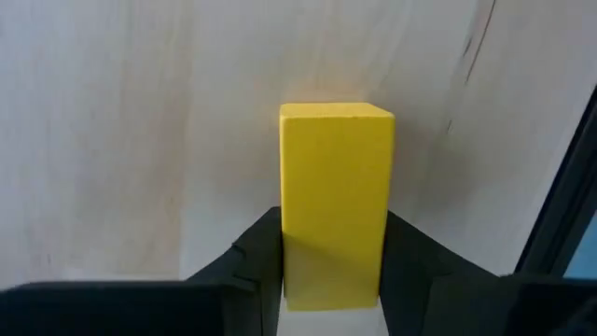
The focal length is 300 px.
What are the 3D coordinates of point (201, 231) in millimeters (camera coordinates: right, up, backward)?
(-39, -24, -120)

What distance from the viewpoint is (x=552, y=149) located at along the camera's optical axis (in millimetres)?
116

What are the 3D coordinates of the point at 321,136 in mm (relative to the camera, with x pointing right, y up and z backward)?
(5, 9, -75)

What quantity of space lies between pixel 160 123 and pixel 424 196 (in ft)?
0.34

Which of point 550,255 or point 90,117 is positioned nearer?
point 90,117

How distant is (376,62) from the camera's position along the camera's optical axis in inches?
4.06

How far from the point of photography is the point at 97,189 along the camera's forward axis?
11.2 cm

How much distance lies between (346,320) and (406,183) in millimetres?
68

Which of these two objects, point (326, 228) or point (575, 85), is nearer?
point (326, 228)

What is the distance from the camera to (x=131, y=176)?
0.366 feet

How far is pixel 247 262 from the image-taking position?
67 mm

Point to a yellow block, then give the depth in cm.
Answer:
[336, 188], 7.9 cm

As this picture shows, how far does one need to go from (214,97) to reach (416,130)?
0.07 m

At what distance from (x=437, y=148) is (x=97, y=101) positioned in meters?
0.12

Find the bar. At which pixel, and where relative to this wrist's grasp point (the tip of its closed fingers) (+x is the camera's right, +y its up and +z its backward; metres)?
(331, 272), offset (-0.001, -0.010, 0.022)

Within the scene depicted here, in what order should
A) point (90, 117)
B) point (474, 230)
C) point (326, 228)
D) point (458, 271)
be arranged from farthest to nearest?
point (474, 230), point (90, 117), point (326, 228), point (458, 271)

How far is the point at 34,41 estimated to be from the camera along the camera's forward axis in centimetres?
9.6

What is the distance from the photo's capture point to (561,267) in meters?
0.13

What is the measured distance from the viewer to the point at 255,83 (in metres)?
0.10
